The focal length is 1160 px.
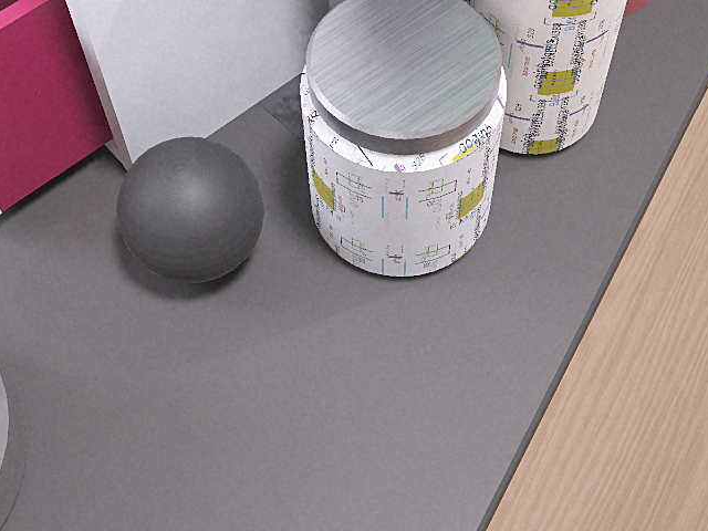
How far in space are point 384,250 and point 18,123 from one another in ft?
0.570

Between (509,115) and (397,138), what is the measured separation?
0.117 metres

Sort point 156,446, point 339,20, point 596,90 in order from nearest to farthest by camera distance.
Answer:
point 339,20, point 156,446, point 596,90

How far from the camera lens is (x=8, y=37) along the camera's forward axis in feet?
1.575

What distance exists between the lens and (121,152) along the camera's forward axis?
1.858 feet

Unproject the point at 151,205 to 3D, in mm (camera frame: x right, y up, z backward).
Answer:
(-87, 26, -499)

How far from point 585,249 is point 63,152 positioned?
0.254 meters

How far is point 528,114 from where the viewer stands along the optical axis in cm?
54.6

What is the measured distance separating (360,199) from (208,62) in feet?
0.374

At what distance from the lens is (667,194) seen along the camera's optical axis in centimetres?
159.2

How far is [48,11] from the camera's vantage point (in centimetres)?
48.6

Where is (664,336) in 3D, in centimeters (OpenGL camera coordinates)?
(39.9, -9.2, -148.7)

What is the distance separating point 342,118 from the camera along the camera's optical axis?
455 mm

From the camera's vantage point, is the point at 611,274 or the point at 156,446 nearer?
the point at 156,446

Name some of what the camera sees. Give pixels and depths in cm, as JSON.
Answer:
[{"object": "jar", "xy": [402, 131], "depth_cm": 45.0}, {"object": "ball", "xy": [190, 209], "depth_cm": 49.7}]

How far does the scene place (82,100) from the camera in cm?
53.9

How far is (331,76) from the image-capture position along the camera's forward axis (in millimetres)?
464

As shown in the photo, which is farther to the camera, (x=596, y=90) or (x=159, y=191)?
(x=596, y=90)
